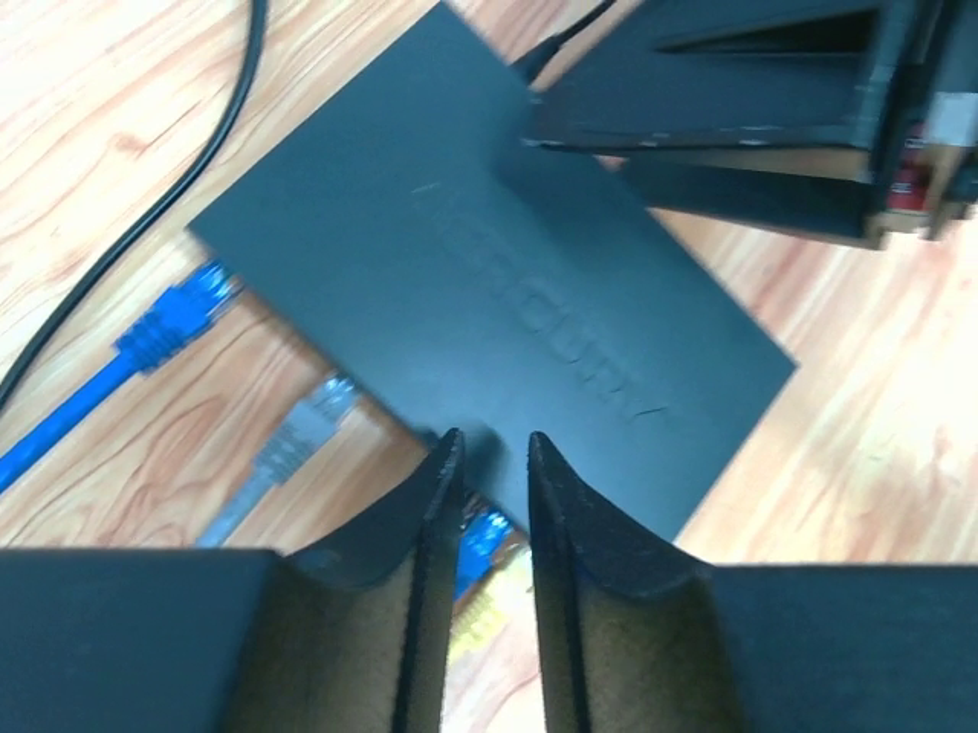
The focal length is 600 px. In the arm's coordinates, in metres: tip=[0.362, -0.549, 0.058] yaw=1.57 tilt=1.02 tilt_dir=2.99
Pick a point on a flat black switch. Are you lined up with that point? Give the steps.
Flat black switch: pixel (489, 290)
Where the gripper would land if it went straight down: (481, 452)
Offset right in the picture: about 0.001 m
Offset up in the picture: about 0.045 m
Picture right, in the arm's axes = (cos(yaw), sin(yaw)) = (cos(1.57), sin(1.57)) = (0.001, 1.000)
Picture up, in the arm's axes = (-sin(yaw), cos(yaw)) = (-1.000, 0.001)
Move = offset right * picture right + offset up * picture up = 0.001 * (0.001, 1.000) + 0.045 * (-1.000, 0.001) = (-0.045, 0.001) m
New position = tip + move = (0.362, -0.549) + (-0.045, 0.001) = (0.317, -0.548) m
Distance to move = sqrt((-0.045)^2 + 0.001^2) = 0.045 m
Lined up (within 0.02 m)? 0.045 >= 0.02, so no
